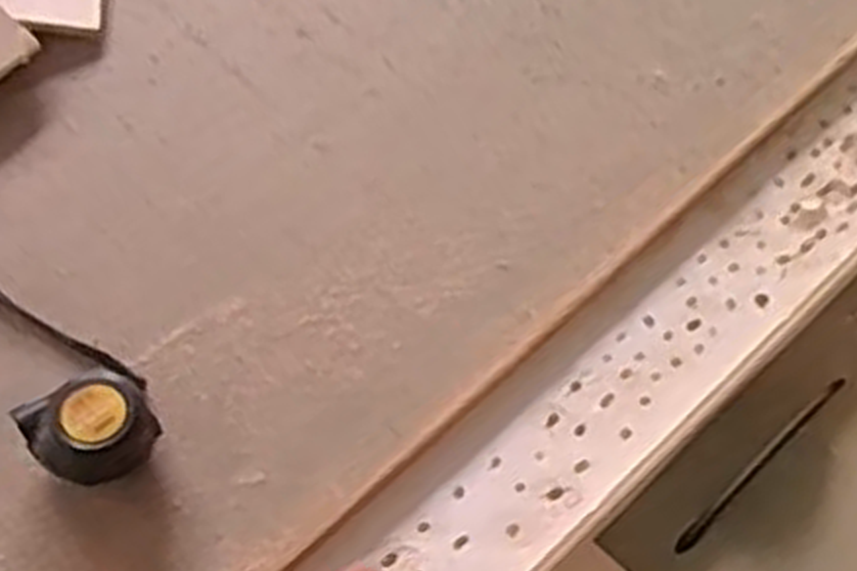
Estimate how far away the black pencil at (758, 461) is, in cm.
71.6
